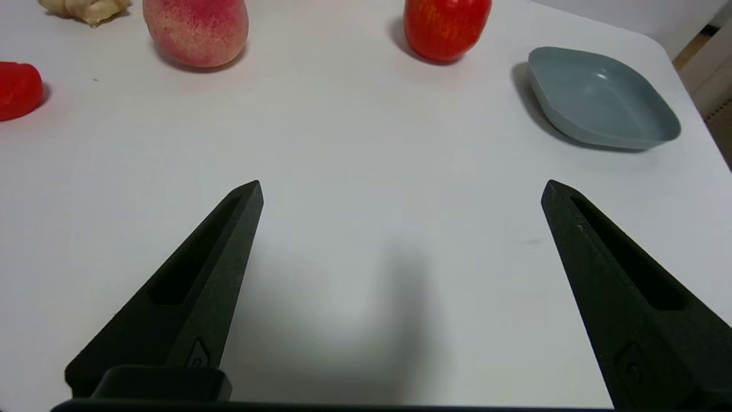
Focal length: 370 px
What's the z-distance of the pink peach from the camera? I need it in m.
0.267 meters
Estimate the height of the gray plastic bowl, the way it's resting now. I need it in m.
0.022 meters
